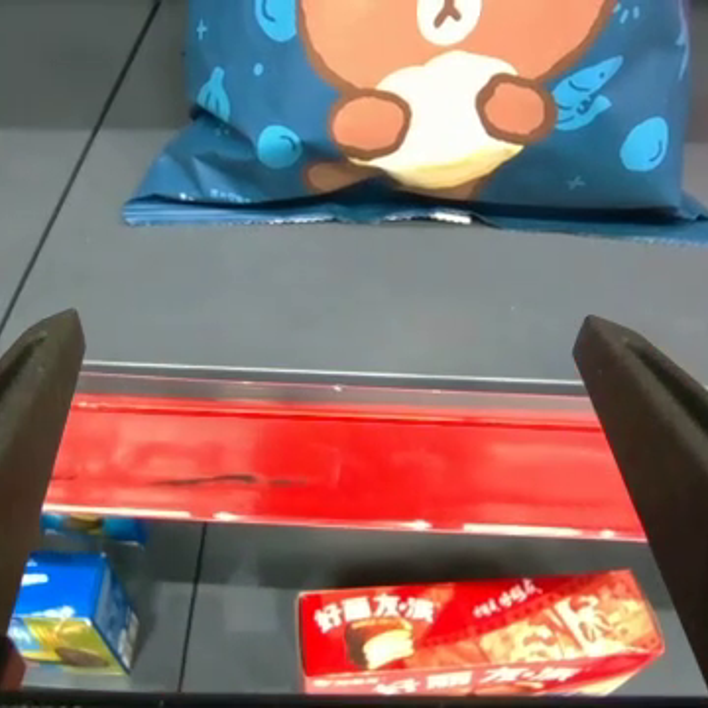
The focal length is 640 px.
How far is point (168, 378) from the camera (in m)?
0.187
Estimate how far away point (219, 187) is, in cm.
22.7
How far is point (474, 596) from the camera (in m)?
0.444
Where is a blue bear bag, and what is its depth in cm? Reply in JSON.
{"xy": [439, 99], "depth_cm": 19.2}
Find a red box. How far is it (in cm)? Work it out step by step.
Pixel: (478, 630)
Edges: (302, 653), (659, 627)
Span in the image = sqrt((659 - 302)**2 + (653 - 627)**2) = 358 px
Actual span ~ 24.1 cm
Distance = focal length * actual span / span in the image = 640 * 24.1 / 358 = 43.1 cm
